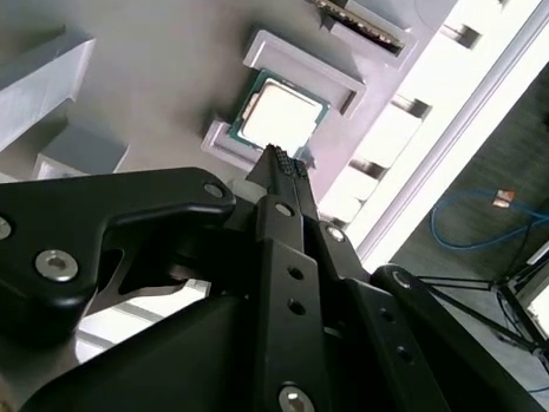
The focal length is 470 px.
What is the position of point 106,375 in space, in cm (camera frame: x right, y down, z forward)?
(-2.3, 2.4, 6.3)

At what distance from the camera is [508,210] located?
1.30 m

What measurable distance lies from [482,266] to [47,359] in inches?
58.47

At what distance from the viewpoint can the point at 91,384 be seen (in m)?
0.06

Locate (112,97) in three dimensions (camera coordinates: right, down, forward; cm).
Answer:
(-8.2, -5.5, 23.2)

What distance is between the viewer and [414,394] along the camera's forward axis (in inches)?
3.10

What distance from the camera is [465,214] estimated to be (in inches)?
51.34

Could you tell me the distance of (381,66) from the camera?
0.751ft

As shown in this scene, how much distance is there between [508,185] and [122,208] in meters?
1.33

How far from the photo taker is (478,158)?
48.02 inches

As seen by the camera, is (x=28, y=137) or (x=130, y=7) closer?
(x=130, y=7)

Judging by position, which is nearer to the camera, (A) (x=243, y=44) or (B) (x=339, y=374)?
(B) (x=339, y=374)

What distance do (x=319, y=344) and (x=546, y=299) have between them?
4.496ft

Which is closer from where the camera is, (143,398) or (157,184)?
(143,398)

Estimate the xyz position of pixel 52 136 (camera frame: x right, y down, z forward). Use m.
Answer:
(-0.118, -0.037, 0.241)

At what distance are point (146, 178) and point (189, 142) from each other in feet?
0.47

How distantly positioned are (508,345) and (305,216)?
5.433 ft

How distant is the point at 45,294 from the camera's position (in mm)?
67

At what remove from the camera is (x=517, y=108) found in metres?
1.15

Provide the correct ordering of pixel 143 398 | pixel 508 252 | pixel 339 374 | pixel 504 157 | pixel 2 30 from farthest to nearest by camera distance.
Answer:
1. pixel 508 252
2. pixel 504 157
3. pixel 2 30
4. pixel 339 374
5. pixel 143 398

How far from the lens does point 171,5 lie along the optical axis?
0.694ft

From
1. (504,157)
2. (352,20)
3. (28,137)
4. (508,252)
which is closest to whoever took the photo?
(352,20)

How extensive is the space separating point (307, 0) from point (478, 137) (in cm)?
12.0
